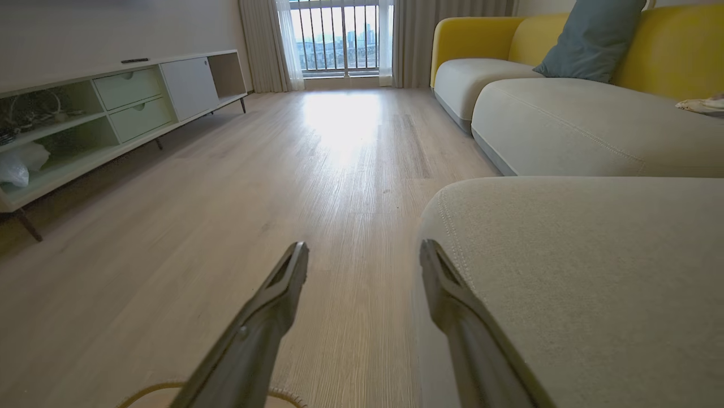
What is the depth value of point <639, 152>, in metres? 0.56
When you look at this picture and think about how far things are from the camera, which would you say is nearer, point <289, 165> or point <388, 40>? point <289, 165>
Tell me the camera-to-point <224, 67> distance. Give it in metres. 2.05
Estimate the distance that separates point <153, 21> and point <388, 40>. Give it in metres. 2.24
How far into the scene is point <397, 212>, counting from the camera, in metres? 1.00
